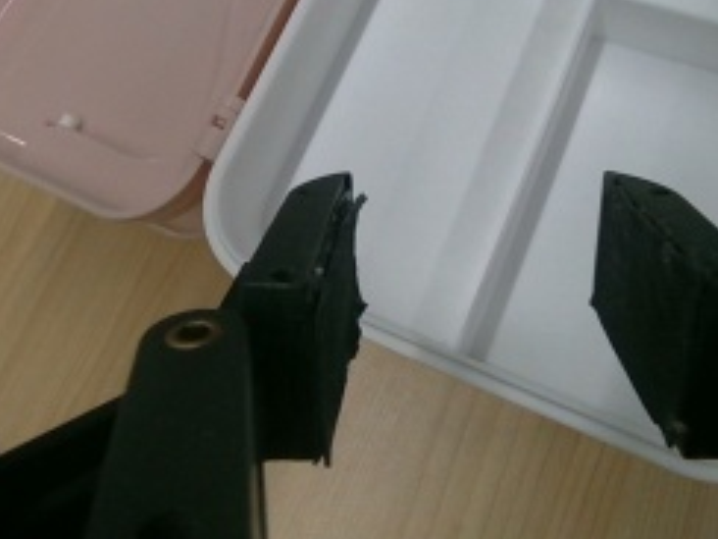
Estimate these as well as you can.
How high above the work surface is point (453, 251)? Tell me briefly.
Relative to the work surface, the height of point (453, 251) is 0.106m.
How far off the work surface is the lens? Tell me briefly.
The lens's height over the work surface is 0.283m.
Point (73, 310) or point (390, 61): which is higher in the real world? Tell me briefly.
The one that's higher is point (390, 61).
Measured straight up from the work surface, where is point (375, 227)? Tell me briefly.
Point (375, 227) is 0.106m above the work surface.
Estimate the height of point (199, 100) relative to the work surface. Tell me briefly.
Point (199, 100) is 0.093m above the work surface.
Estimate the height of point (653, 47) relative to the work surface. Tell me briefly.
Relative to the work surface, the height of point (653, 47) is 0.108m.
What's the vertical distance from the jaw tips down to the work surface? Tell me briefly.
The fingertips are 0.172m off the work surface.
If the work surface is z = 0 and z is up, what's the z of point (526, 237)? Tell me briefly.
Relative to the work surface, the height of point (526, 237) is 0.105m.
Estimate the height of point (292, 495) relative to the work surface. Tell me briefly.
Measured up from the work surface, point (292, 495) is at 0.000m.
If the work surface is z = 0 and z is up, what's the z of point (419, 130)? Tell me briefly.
Measured up from the work surface, point (419, 130) is at 0.106m.
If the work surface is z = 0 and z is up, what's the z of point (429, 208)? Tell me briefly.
Point (429, 208) is 0.106m above the work surface.
